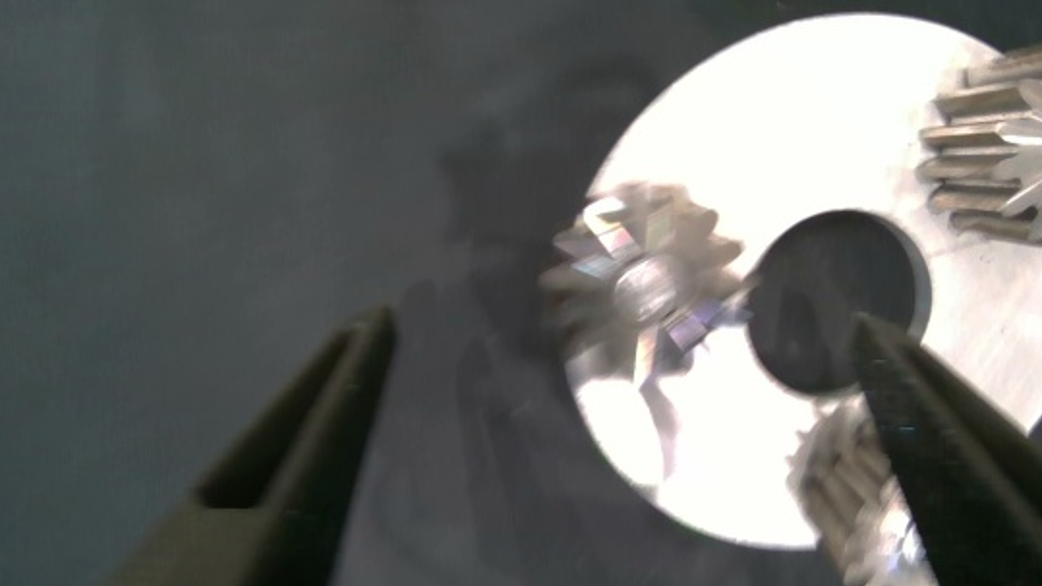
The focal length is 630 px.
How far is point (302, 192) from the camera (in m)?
0.152
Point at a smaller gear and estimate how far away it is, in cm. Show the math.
Location: (640, 287)
Edge pixels: (584, 213), (695, 345)
Apparent span = sqrt((695 - 584)^2 + (345 - 213)^2) = 172 px
Real span: about 3.9 cm
Distance = focal length * real span / apparent span = 630 * 3.9 / 172 = 14.3 cm
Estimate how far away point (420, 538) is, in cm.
18.0
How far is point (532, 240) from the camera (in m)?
0.158
